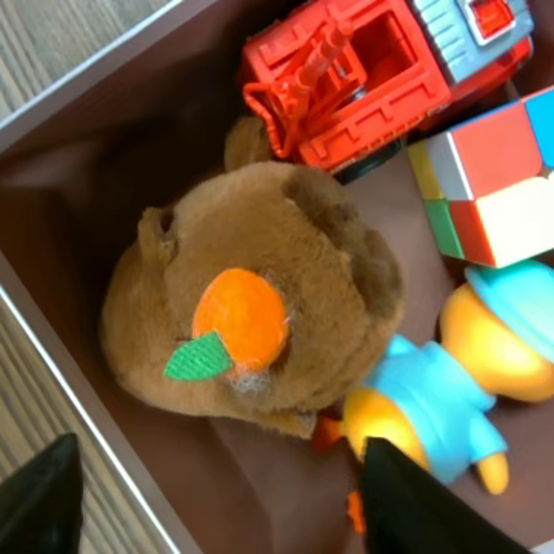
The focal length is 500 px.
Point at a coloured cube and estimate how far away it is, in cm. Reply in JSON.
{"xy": [523, 174], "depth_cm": 16.1}
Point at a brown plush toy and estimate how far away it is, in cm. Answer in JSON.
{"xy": [297, 330], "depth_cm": 12.0}
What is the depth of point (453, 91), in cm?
14.7
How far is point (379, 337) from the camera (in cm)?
12.4
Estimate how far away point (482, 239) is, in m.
0.17
